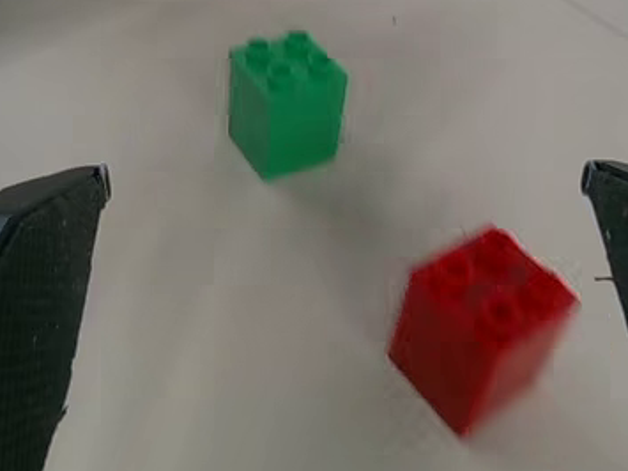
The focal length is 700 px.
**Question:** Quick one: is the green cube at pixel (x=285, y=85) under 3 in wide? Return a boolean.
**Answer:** true

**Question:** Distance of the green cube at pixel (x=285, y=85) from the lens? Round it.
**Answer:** approx. 9 in

